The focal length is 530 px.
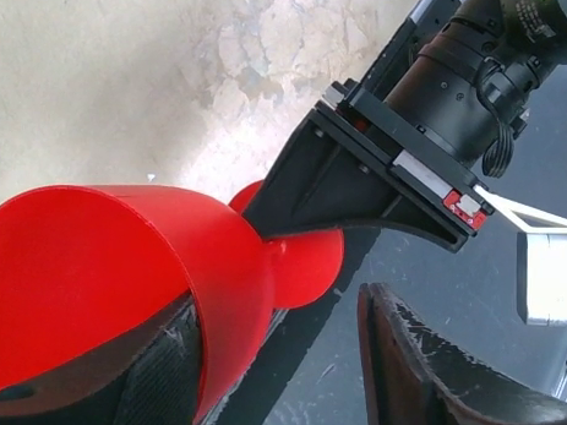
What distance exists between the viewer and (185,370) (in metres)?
0.111

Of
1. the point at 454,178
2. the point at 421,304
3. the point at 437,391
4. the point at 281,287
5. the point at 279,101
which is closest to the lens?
the point at 437,391

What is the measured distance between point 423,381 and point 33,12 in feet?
1.289

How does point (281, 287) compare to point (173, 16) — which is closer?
point (281, 287)

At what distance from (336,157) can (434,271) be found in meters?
0.354

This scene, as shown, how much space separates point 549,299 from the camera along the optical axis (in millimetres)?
225

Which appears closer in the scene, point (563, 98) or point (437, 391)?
point (437, 391)

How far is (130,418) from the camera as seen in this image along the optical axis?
8.1cm

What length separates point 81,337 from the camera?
180 mm

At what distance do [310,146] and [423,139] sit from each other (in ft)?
0.201

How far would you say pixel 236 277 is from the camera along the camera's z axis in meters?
0.173

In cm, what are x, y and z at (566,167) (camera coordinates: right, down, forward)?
(40.0, -6.4, 71.3)

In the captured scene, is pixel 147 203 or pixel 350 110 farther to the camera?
pixel 350 110

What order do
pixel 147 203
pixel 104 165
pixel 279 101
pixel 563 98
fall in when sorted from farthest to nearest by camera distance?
1. pixel 563 98
2. pixel 279 101
3. pixel 104 165
4. pixel 147 203

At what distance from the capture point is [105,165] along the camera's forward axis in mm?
405

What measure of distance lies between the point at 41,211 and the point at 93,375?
0.270 ft

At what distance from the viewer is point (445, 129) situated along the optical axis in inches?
9.52

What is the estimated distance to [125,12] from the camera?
410 mm

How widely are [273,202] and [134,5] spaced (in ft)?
0.756

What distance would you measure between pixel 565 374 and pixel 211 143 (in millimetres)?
604

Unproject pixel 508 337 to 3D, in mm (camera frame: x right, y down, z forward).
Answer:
(287, 159, 650)

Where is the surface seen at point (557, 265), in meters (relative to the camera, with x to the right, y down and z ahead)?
(0.121, 0.023, 0.224)

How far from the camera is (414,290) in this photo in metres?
0.562
